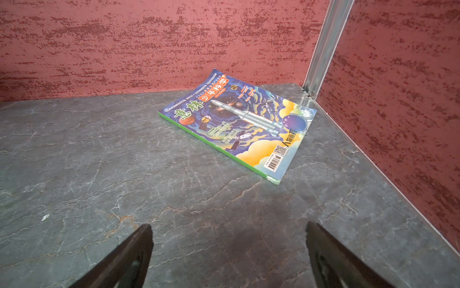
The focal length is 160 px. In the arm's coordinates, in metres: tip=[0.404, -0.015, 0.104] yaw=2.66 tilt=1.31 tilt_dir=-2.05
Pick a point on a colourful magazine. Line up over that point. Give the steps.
Colourful magazine: pixel (239, 125)
Where the gripper would land: (229, 273)
Error right in the picture ≈ 0.018 m
Error up in the picture ≈ 0.206 m
Picture right, in the arm's axes = (cos(yaw), sin(yaw)) = (cos(2.66), sin(2.66)) = (-0.886, 0.463)
Picture up, in the arm's axes = (-sin(yaw), cos(yaw)) = (-0.463, -0.886)
Move = error right * picture right + error up * picture up = 0.018 * (-0.886, 0.463) + 0.206 * (-0.463, -0.886) = (-0.111, -0.174) m
New position = tip + move = (0.404, -0.015) + (-0.111, -0.174) = (0.293, -0.189) m
Distance to move = sqrt((-0.111)^2 + (-0.174)^2) = 0.206 m
Lined up before the move (within 0.02 m)? 0.206 >= 0.02, so no
